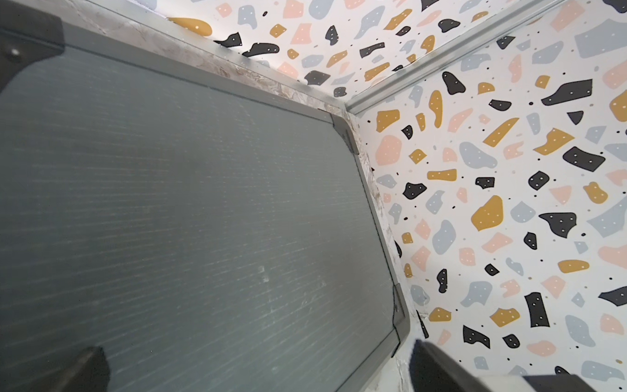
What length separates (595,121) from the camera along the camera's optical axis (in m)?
0.551

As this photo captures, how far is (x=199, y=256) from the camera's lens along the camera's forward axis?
0.127m

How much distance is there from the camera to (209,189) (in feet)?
0.468

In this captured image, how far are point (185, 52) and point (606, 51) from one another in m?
0.610

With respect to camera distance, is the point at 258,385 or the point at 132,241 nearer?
the point at 132,241

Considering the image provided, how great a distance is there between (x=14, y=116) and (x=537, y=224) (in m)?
0.680

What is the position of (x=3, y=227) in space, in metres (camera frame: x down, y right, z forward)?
(0.008, -0.087, 0.073)

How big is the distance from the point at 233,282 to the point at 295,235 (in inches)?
2.32

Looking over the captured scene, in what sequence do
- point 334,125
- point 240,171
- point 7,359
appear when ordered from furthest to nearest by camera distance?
point 334,125
point 240,171
point 7,359

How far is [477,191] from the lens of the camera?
2.051ft

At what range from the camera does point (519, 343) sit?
0.605m

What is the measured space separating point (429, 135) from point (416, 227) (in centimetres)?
17.3

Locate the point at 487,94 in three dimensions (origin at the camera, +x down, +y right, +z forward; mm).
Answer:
(-169, 297, 608)

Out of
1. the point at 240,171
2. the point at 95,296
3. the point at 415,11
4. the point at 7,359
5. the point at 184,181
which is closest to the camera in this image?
the point at 7,359

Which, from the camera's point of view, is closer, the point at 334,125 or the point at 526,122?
the point at 334,125

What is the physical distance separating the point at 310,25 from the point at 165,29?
0.670 feet

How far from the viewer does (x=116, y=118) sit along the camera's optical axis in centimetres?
11.0

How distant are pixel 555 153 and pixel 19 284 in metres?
0.683

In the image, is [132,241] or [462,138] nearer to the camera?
[132,241]

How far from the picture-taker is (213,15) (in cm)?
34.3

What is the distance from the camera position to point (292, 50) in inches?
18.06

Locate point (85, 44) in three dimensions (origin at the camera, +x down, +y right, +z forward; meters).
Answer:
(-0.056, -0.089, 0.106)

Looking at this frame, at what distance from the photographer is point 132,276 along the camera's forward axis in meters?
0.101
